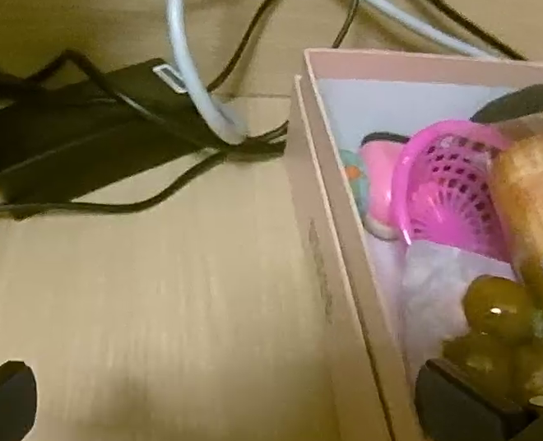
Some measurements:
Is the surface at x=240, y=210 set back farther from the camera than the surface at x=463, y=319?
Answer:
Yes.
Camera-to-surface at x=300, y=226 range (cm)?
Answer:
28.8
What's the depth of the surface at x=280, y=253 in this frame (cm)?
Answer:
28.0
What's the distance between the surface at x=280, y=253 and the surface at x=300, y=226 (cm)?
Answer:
1.7
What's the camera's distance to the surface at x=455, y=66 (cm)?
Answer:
28.8
